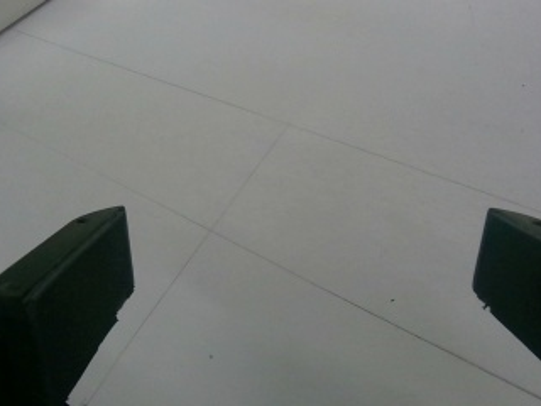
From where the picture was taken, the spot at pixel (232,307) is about 19.0 cm away.
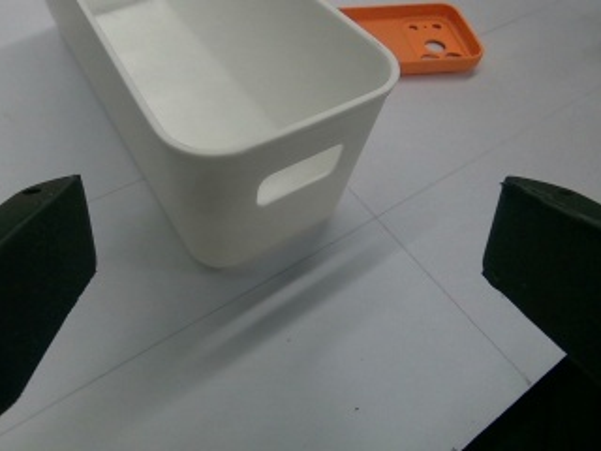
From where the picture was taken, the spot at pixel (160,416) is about 16.2 cm away.
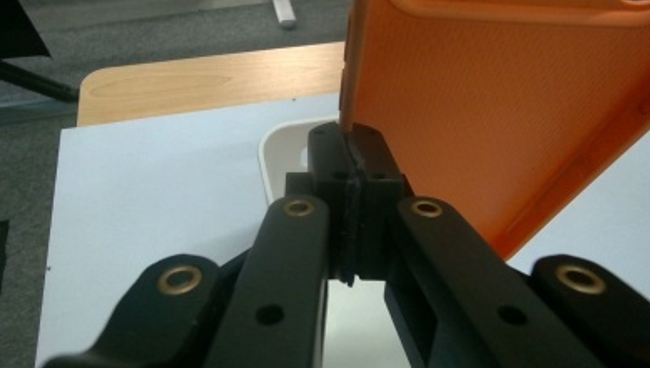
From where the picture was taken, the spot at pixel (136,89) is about 35.6 cm away.
